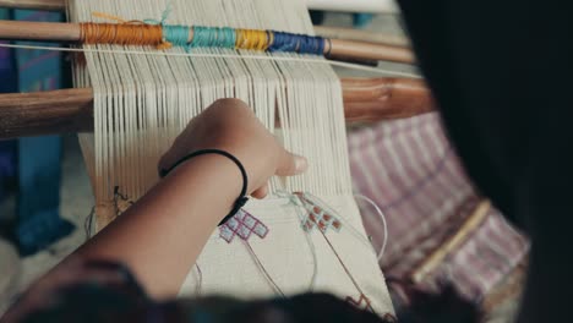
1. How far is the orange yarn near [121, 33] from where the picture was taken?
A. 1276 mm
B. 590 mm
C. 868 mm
C
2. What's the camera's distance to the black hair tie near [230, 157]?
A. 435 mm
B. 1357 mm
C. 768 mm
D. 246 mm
C
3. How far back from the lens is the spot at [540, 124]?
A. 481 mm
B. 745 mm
A
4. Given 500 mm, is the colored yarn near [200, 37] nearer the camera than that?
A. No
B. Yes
A
